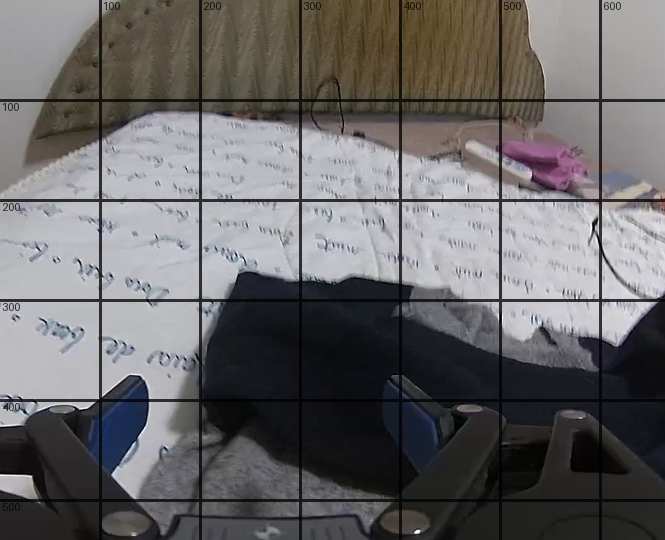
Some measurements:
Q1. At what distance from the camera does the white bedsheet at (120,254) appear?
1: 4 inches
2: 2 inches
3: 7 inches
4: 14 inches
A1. 4

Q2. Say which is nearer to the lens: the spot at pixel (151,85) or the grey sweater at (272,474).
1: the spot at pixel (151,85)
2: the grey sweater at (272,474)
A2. 2

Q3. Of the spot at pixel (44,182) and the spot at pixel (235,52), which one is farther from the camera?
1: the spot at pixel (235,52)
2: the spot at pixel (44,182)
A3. 1

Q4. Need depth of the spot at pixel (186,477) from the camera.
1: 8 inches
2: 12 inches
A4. 1

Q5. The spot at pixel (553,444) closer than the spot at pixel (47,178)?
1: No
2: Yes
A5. 2

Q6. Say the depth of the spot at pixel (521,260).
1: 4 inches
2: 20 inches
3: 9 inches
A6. 2

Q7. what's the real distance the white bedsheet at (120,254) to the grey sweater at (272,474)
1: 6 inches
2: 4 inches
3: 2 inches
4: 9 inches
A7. 4

